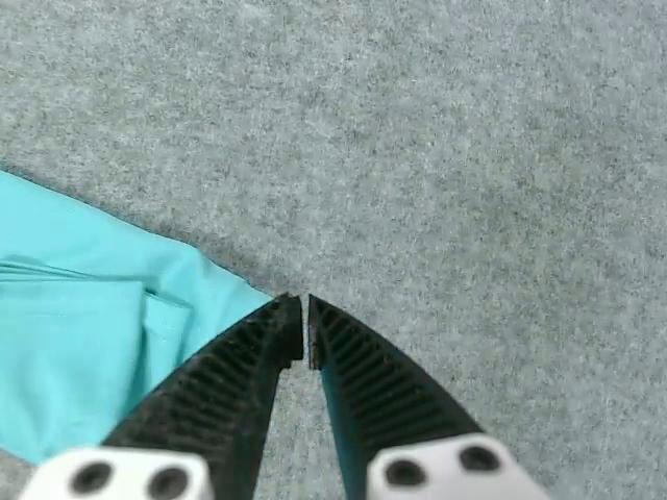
The spot at (443, 193) sits 27.2 cm from the camera.
Comparing how far the spot at (383, 348) and the spot at (423, 348) are from the camera, the nearer is the spot at (383, 348).
The distance between the lens and the spot at (171, 215) is 25.2 cm.
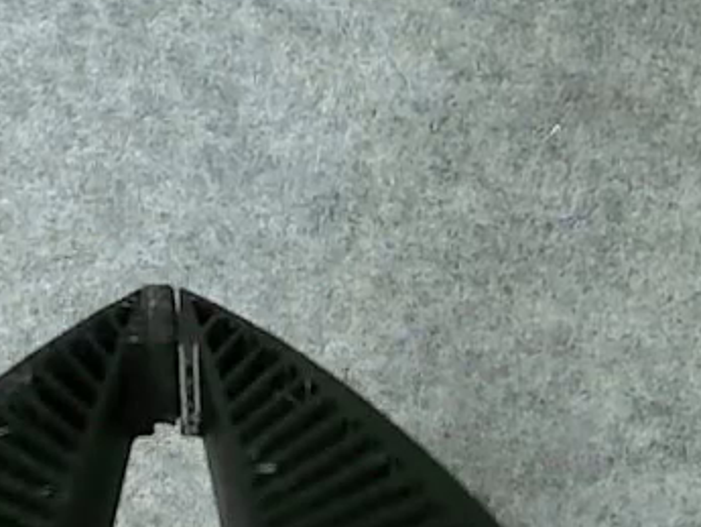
The spot at (399, 204) sits 27.4 cm from the camera.
The distance between the lens and the spot at (456, 165) is 27.5 cm.
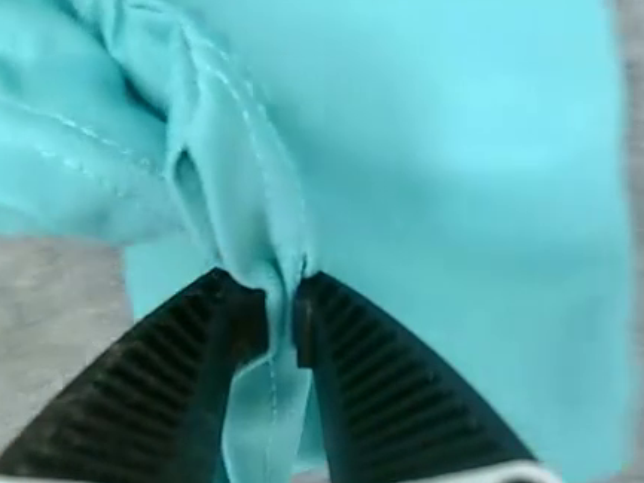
The spot at (27, 369) sits 20.0 cm from the camera.
The distance between the lens and the spot at (101, 119) is 13.8 cm.
